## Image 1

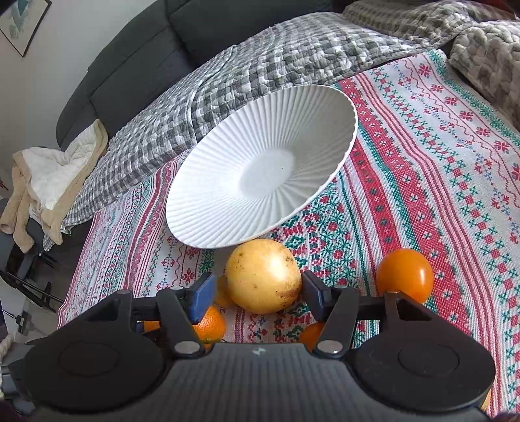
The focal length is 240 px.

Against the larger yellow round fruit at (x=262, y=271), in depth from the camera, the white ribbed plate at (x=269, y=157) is farther.
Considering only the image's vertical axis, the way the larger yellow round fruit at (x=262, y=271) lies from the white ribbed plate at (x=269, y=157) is down.
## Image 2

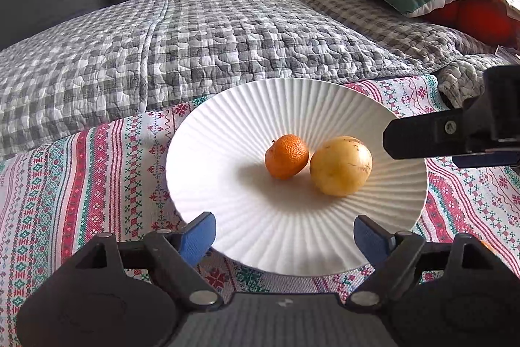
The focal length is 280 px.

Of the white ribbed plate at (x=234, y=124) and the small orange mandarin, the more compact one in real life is the small orange mandarin.
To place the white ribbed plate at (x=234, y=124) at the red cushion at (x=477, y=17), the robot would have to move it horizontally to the right in the image.
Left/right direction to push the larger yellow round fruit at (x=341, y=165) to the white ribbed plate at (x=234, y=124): left.
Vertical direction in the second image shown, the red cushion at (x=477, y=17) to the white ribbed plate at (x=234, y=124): down.
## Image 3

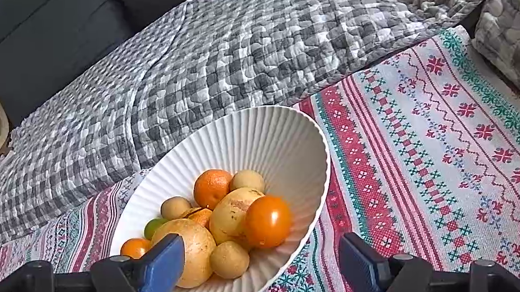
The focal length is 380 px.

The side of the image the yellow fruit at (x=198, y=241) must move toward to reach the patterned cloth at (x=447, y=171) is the right.
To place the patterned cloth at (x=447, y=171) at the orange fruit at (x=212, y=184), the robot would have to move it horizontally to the left in the image.
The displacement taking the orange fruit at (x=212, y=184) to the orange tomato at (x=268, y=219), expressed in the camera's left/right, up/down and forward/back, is 1.8 inches right, 0.6 inches down and 3.0 inches back.
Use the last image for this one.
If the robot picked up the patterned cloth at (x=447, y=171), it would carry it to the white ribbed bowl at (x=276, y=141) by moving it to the left in the frame.
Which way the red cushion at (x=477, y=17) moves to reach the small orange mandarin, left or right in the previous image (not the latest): left.
